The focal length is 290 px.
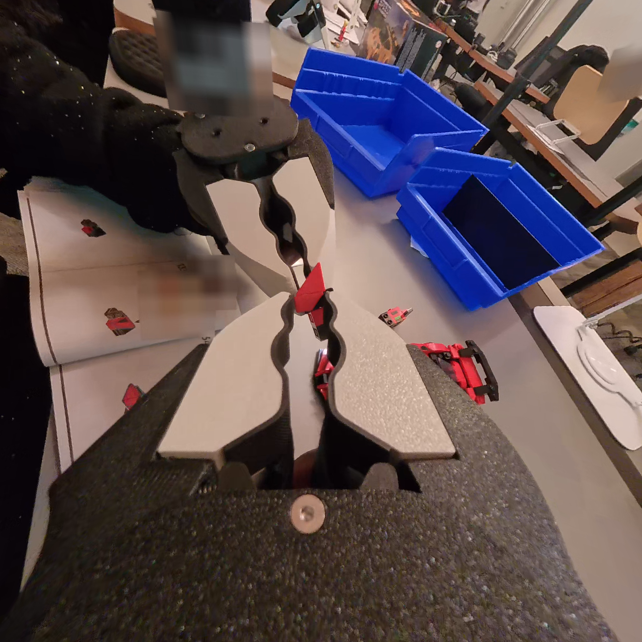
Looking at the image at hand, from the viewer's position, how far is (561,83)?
2744mm

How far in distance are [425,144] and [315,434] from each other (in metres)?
0.401

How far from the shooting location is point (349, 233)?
1.279ft

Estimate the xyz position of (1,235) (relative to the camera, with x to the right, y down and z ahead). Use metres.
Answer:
(-0.797, -0.215, 0.691)

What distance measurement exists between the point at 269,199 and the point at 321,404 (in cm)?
16.9

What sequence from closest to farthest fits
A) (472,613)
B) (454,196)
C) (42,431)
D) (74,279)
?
(472,613) < (42,431) < (74,279) < (454,196)

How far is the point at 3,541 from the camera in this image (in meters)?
0.144

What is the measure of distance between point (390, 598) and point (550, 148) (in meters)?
2.088

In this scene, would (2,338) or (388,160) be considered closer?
(2,338)

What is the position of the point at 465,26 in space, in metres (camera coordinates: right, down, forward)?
(0.990, -2.019, 1.963)

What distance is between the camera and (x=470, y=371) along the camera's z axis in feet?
0.992

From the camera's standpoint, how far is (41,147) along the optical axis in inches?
8.51

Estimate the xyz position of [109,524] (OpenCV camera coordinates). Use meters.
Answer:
(-0.038, 0.036, 0.051)

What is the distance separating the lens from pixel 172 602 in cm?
4.1

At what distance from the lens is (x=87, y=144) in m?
0.212

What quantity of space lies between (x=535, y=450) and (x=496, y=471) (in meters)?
0.354

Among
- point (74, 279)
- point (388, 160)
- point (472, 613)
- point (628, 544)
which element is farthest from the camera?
point (388, 160)

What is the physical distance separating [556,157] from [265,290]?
192.2 cm

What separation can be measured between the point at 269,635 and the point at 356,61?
25.23 inches

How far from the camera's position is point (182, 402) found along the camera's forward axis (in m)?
0.074

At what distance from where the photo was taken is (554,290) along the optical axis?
573mm

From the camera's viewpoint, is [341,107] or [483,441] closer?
[483,441]

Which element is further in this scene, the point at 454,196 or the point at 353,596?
the point at 454,196
